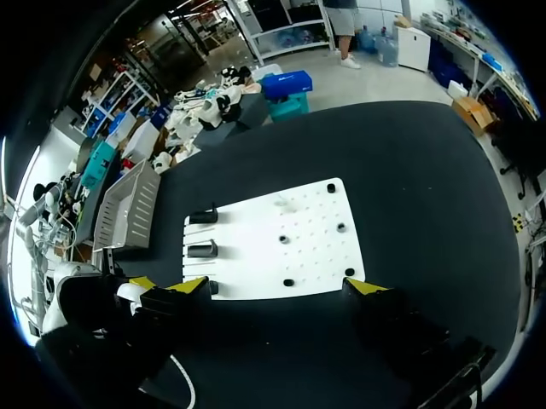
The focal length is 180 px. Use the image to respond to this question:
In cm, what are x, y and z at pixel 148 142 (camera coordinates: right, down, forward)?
(-120.6, -67.4, 128.6)

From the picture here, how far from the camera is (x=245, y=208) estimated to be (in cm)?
29.4

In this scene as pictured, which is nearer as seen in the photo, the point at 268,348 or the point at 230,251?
the point at 268,348

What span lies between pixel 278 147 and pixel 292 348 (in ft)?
1.121

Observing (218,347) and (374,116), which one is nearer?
(218,347)

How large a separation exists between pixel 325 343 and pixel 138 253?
1.568 feet

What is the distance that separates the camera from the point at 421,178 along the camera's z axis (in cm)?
21.9

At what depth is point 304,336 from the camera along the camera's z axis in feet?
0.665

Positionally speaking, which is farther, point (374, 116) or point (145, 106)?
point (145, 106)

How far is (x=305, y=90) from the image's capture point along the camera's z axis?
1.039 metres

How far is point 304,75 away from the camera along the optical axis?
97.6 centimetres

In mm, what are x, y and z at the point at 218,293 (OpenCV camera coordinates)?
(-92, 127, 256)

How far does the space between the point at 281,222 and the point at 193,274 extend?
0.184 metres

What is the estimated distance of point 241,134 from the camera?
0.381 m

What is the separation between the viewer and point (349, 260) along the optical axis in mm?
216

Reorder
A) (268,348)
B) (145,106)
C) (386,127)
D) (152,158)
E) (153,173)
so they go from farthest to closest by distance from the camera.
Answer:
(145,106) → (152,158) → (153,173) → (386,127) → (268,348)

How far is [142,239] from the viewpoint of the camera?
0.349 metres

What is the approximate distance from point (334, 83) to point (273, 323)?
2.064 m

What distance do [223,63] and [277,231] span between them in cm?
421.0

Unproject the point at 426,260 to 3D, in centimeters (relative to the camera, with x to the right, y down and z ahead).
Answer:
(20.9, 6.5, 18.1)

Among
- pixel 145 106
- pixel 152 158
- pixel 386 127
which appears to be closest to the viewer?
pixel 386 127

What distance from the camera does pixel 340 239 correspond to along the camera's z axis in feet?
0.749

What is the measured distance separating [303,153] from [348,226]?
0.500 feet
